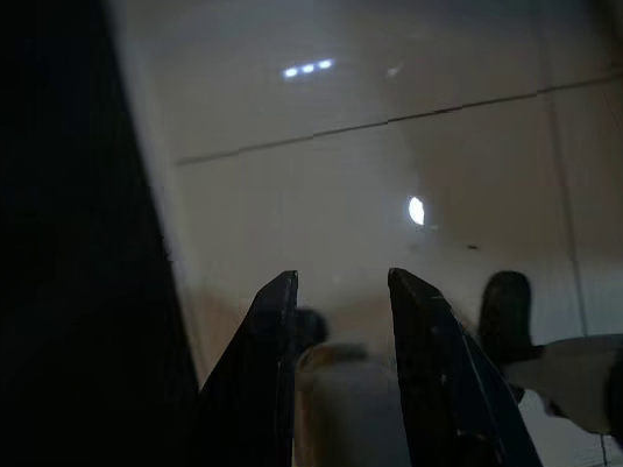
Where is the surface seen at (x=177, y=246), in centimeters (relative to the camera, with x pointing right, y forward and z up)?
(-18.4, 65.7, -1.8)

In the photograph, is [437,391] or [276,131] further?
[276,131]

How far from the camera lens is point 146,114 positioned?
2.116 ft

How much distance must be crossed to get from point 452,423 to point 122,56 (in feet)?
2.243

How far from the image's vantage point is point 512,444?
6.6cm

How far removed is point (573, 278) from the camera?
2.309ft

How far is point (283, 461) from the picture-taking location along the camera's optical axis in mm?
71

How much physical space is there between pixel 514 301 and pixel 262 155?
16.34 inches

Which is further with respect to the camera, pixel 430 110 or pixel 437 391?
pixel 430 110

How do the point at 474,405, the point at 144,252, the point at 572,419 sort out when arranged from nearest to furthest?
the point at 474,405, the point at 572,419, the point at 144,252

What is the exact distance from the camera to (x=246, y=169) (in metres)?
0.661

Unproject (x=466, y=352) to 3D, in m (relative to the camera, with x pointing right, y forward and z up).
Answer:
(0.026, 0.079, -0.020)

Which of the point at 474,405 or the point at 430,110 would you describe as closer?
the point at 474,405

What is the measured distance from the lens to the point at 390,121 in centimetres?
67.4

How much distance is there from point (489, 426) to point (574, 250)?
73.3 centimetres

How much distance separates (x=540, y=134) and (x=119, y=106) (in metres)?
0.596

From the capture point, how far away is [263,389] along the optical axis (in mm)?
75

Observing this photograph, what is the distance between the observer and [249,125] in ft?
2.160

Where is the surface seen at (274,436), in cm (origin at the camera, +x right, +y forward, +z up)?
(-0.5, 6.9, -3.0)

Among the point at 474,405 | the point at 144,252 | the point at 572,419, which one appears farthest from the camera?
the point at 144,252

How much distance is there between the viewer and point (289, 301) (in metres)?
0.095

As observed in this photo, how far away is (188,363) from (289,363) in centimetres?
62.7

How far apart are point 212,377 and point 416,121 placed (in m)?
0.647
